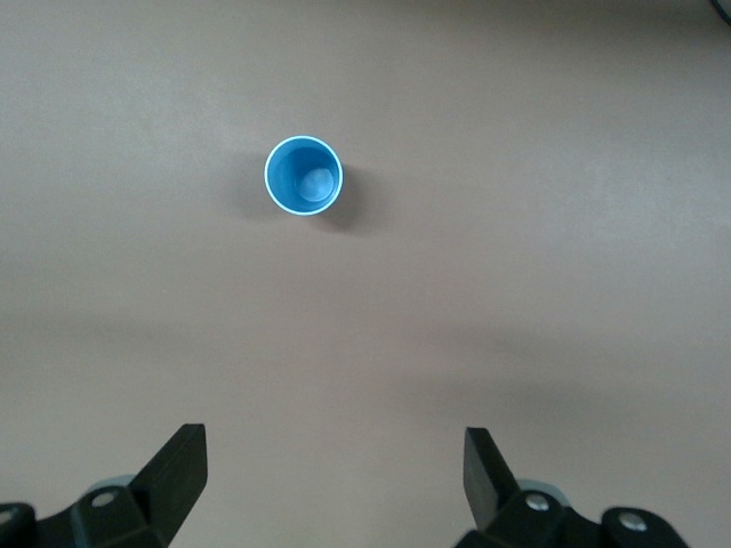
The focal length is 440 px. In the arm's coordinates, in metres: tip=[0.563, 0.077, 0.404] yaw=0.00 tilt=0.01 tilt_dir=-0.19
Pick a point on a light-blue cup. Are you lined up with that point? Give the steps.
Light-blue cup: pixel (303, 170)
Where the gripper would land: (354, 285)
Offset right in the picture ~ -0.061 m
Offset up in the picture ~ 0.145 m
Picture right, in the arm's axes = (cos(yaw), sin(yaw)) = (cos(0.00), sin(0.00)) = (1.000, 0.000)
Picture up, in the arm's axes = (-sin(yaw), cos(yaw)) = (0.000, 1.000)
Move = offset right * picture right + offset up * picture up = -0.061 * (1.000, 0.000) + 0.145 * (0.000, 1.000) = (-0.061, 0.145) m
Target = tip + move = (0.563, 0.077) + (-0.061, 0.145) = (0.502, 0.222) m
Distance to move = sqrt((-0.061)**2 + 0.145**2) = 0.157 m
Lined up (within 0.02 m)? 0.157 >= 0.02, so no
